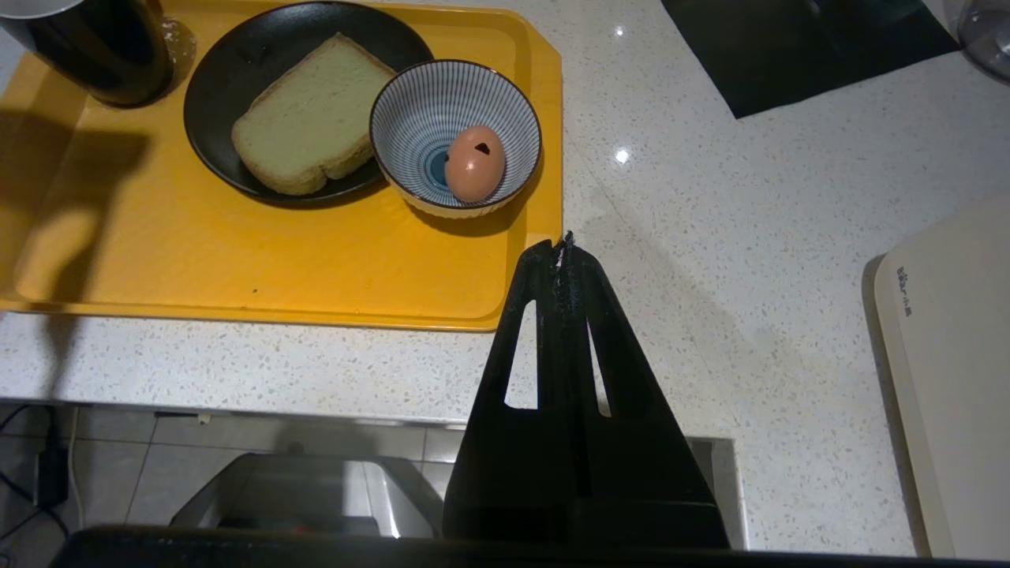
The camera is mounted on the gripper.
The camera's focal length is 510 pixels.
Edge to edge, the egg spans 0.04 meters.
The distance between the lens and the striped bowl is 0.36 meters.
